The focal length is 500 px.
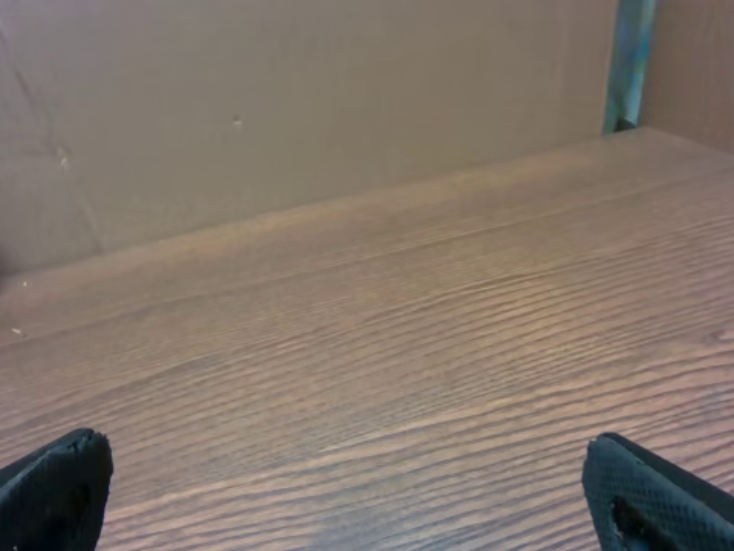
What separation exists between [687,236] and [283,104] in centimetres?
42.4

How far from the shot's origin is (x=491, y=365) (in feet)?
1.11

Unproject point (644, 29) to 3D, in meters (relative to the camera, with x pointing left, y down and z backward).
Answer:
(-0.345, -0.306, -0.622)

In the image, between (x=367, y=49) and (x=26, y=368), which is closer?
(x=26, y=368)

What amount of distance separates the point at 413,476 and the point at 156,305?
306mm

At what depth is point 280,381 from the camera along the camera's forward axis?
353 mm

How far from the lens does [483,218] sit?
525 mm

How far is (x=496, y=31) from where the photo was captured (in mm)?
576

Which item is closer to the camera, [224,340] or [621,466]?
[621,466]

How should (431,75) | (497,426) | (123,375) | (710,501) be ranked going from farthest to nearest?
(431,75), (123,375), (497,426), (710,501)

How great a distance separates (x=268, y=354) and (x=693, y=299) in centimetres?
31.9

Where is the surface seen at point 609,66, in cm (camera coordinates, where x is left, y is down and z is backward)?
(-30.7, -26.5, -63.4)

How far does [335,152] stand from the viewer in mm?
597

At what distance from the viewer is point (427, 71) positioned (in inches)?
22.77

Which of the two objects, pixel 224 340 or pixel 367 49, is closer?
pixel 224 340

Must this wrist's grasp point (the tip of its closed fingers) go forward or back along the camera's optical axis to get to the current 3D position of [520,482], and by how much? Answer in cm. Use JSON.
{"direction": "forward", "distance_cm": 16.8}

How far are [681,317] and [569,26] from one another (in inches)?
15.97

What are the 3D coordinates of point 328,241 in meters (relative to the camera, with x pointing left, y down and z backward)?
(0.042, -0.037, -0.528)

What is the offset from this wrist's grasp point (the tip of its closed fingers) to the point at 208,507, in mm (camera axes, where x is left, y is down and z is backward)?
(85, 95, -178)

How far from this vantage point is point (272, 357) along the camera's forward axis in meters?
0.38

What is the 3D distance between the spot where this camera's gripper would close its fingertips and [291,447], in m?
0.22

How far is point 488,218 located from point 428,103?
6.81 inches

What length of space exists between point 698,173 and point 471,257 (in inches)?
11.52

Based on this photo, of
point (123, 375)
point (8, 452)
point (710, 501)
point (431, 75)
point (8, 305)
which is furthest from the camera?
point (431, 75)

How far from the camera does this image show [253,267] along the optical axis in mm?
500

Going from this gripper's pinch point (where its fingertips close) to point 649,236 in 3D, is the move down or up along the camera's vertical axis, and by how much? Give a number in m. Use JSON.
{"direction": "up", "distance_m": 0.069}

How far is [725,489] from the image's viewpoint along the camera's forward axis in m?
0.25
